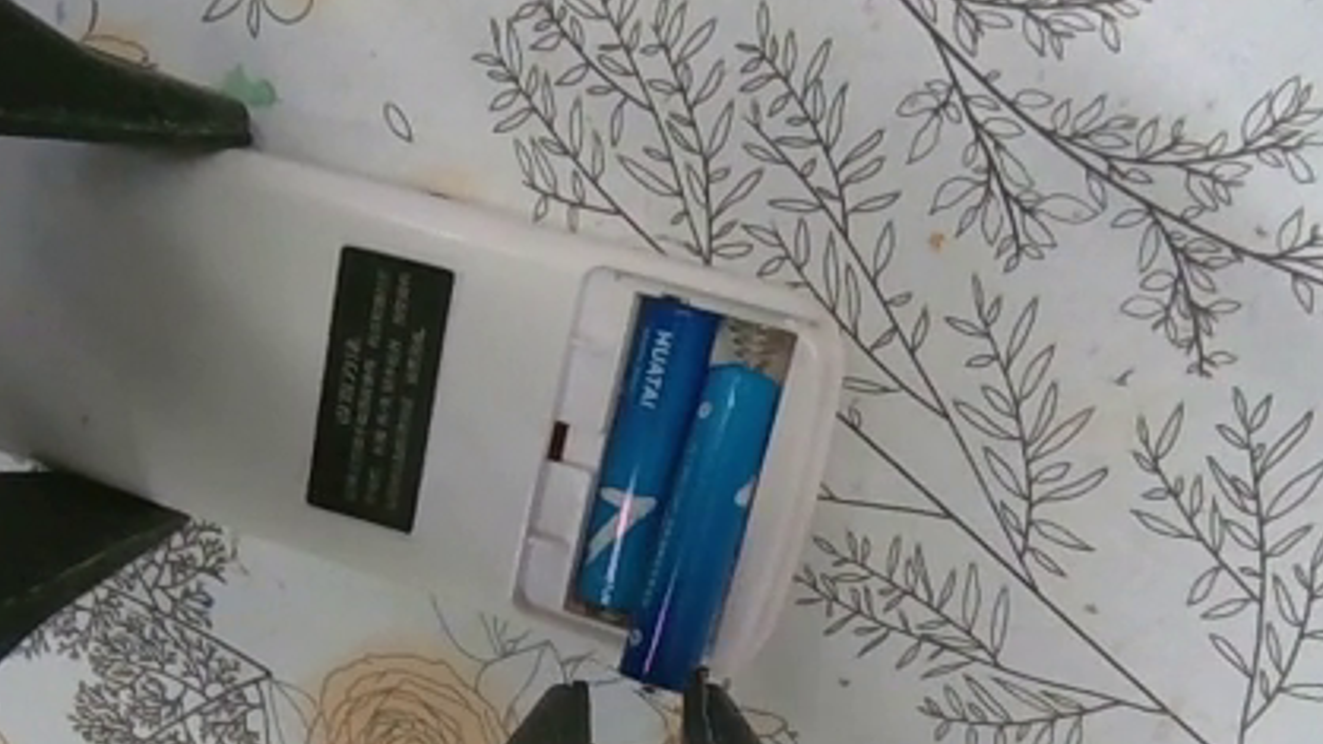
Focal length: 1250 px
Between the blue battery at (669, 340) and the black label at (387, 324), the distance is 1.5 in.
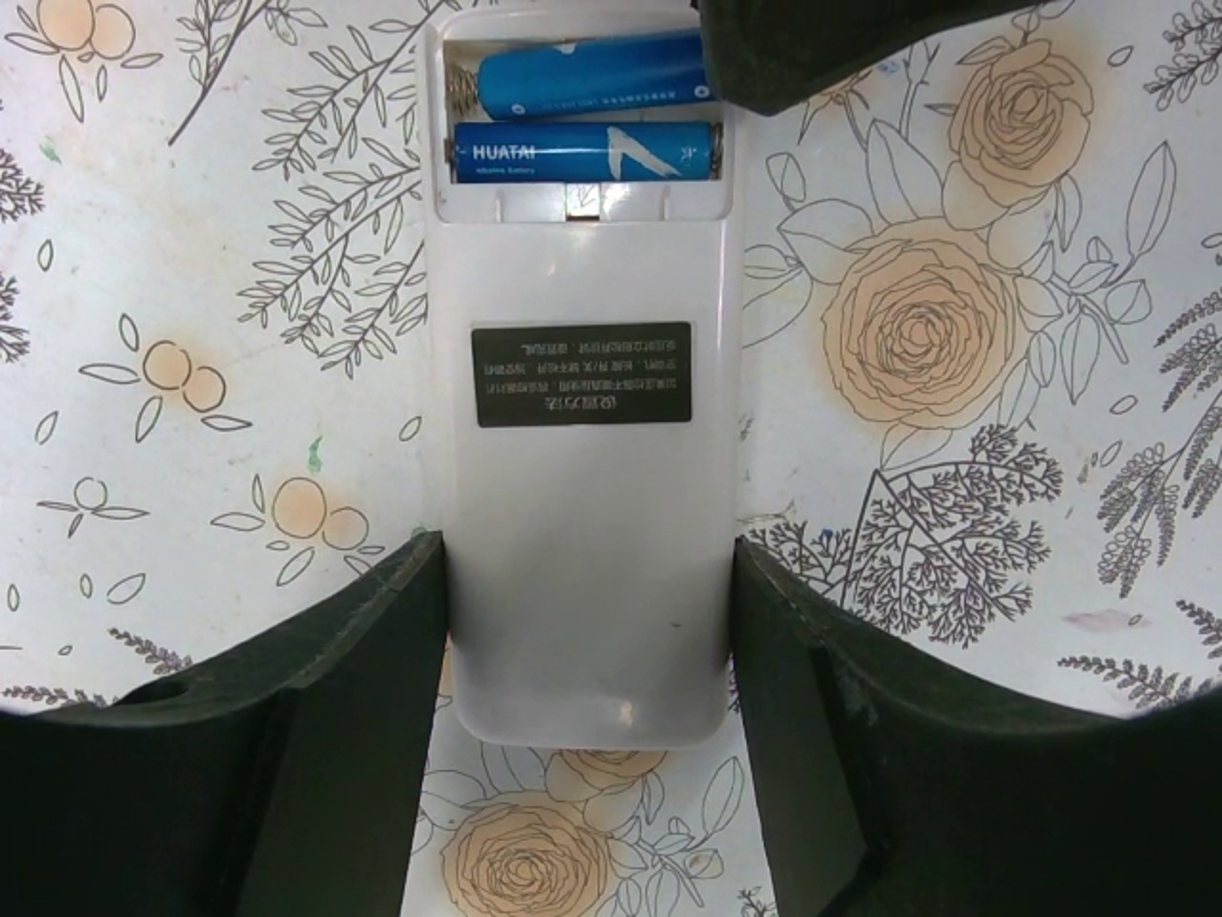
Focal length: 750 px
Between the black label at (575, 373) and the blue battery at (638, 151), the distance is 1.5 in.
